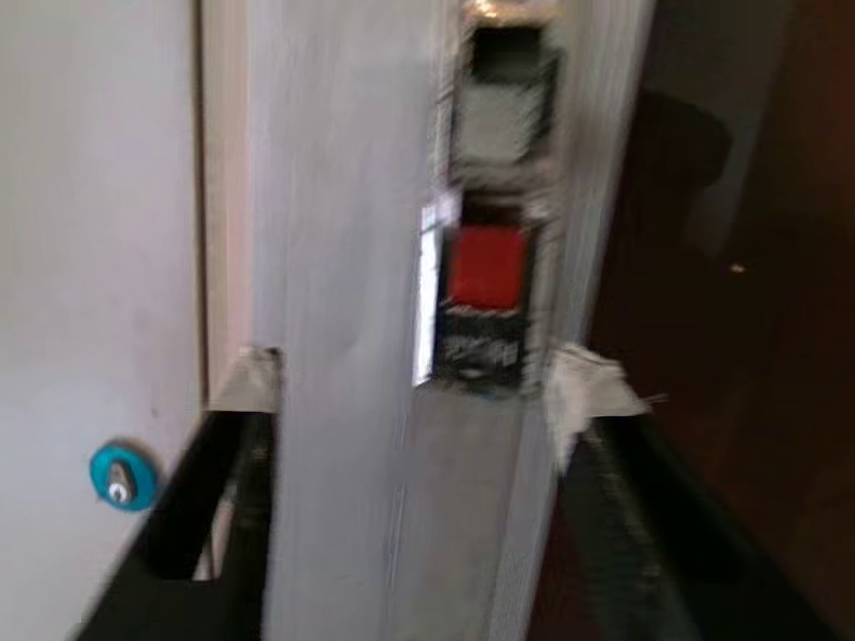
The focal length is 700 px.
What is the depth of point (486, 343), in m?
0.147
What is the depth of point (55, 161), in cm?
39.0
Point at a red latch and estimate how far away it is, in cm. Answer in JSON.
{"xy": [488, 265], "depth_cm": 14.0}
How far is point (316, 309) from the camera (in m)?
0.163
